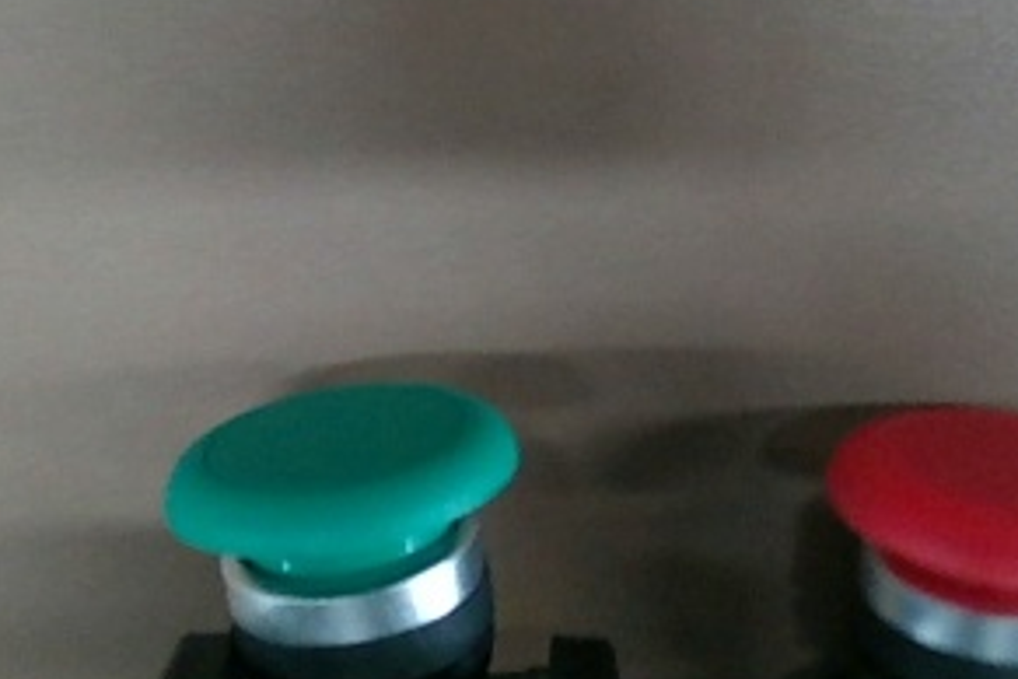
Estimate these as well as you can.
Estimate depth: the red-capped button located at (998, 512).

approximately 6.0 in

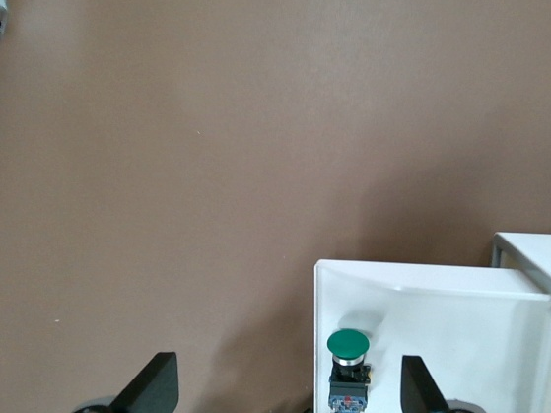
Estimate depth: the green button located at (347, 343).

approximately 13.7 in

